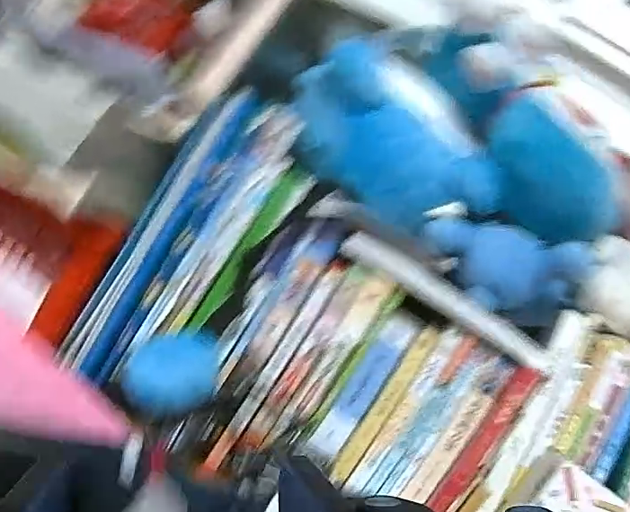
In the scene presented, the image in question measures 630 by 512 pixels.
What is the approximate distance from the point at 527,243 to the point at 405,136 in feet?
0.449

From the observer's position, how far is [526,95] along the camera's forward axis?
0.556 m

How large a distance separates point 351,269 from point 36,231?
0.901 ft

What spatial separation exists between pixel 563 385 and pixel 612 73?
35.6 centimetres

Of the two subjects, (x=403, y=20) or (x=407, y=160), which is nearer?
(x=407, y=160)

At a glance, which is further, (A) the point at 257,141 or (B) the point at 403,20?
(B) the point at 403,20

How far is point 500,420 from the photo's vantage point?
0.505 metres

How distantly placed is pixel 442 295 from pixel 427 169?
105 mm

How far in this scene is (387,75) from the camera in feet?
1.802

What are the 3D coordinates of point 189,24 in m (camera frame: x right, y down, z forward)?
(-0.114, -0.225, 0.616)

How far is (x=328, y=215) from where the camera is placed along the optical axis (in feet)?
1.844

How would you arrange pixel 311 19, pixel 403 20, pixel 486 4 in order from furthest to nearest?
pixel 403 20
pixel 311 19
pixel 486 4

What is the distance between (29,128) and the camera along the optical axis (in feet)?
1.628

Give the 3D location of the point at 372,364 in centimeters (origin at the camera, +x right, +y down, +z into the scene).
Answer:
(5.0, 9.0, 56.6)

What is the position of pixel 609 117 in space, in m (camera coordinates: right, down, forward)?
(0.334, -0.156, 0.690)

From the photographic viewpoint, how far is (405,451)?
545 mm

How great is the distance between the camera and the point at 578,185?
536 mm

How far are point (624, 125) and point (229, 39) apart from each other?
1.433 ft

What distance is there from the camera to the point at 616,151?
2.242 ft

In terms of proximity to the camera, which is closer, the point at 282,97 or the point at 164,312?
the point at 164,312

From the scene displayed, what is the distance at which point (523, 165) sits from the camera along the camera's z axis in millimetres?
551

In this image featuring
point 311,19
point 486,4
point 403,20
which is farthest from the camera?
point 403,20

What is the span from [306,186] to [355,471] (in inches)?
9.58
